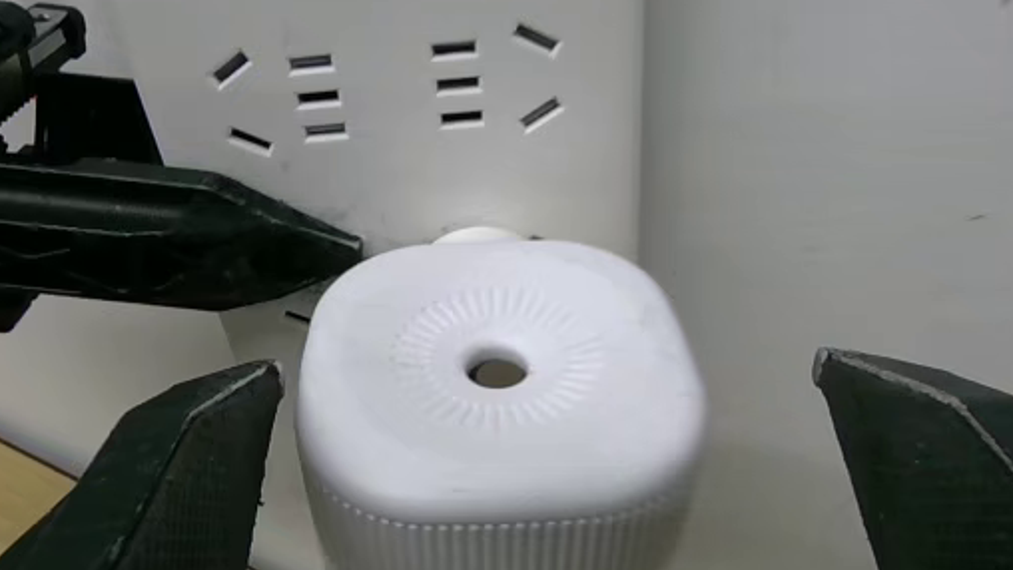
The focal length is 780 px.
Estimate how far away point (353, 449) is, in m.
0.09
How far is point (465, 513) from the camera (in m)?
0.09
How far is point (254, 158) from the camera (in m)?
0.14
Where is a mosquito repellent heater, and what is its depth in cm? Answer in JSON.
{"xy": [501, 427], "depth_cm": 9.4}
